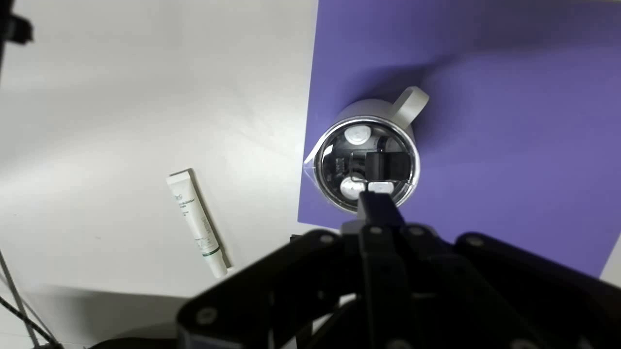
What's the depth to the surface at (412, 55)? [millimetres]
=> 341
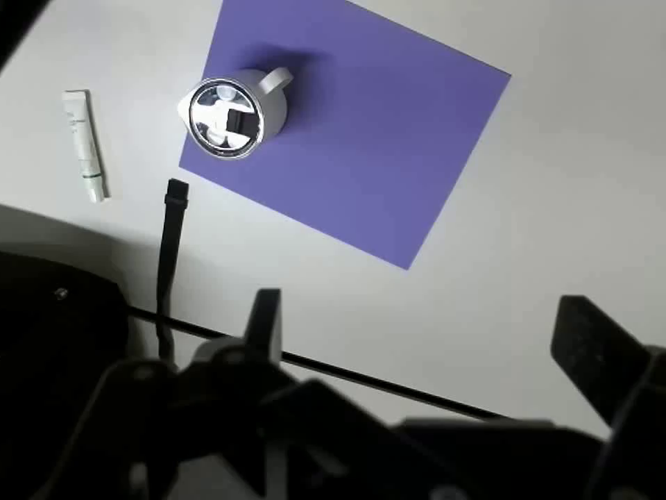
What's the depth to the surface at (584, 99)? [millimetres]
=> 552
